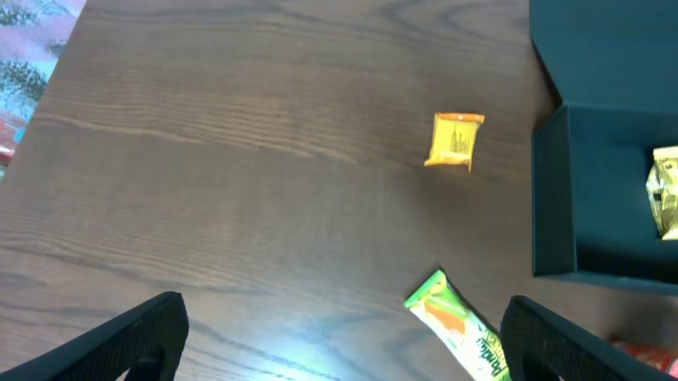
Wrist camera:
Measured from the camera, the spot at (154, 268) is 439 mm away.
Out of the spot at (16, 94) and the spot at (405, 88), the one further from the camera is the spot at (16, 94).
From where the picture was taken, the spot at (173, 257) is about 441 mm away.
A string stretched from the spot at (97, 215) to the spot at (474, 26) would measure 597 mm.
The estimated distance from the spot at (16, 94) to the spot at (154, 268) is 611 mm.
